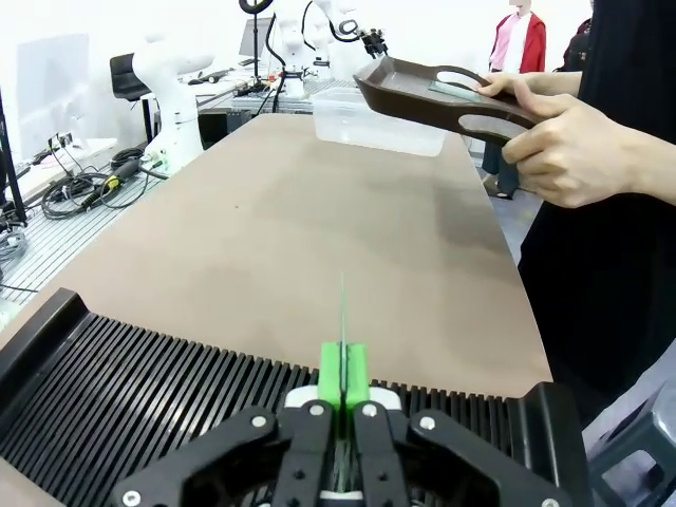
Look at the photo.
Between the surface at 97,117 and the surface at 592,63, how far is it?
3387 millimetres
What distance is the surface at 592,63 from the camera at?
384 millimetres
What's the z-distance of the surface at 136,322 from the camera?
352 millimetres
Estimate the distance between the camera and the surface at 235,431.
95 millimetres
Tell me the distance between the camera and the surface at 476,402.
271 millimetres
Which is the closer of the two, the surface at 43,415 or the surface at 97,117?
The surface at 43,415
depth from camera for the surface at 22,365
241 millimetres
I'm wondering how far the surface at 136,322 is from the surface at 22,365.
134 millimetres
